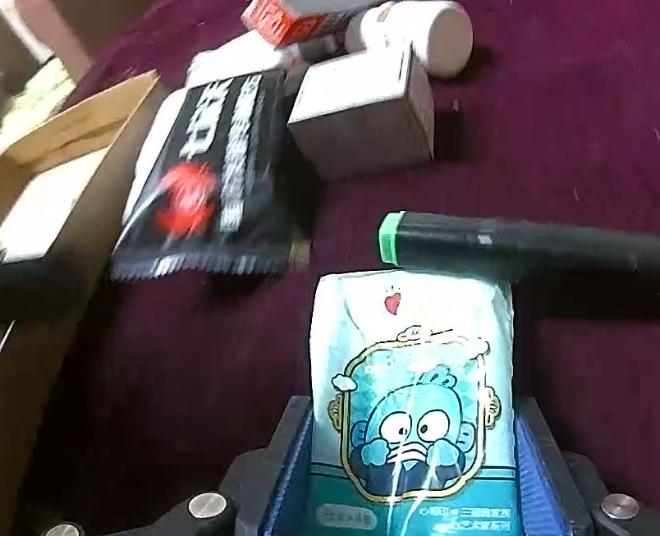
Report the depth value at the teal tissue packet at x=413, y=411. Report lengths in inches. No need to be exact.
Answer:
4 in.
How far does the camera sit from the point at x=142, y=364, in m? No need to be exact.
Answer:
Close to 0.20 m.
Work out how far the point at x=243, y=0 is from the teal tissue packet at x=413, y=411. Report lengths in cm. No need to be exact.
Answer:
Estimated: 42 cm.
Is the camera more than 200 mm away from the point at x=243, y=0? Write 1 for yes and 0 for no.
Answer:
1
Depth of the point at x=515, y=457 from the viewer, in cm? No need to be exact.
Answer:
Approximately 10 cm.
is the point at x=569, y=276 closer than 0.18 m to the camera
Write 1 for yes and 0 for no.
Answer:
1
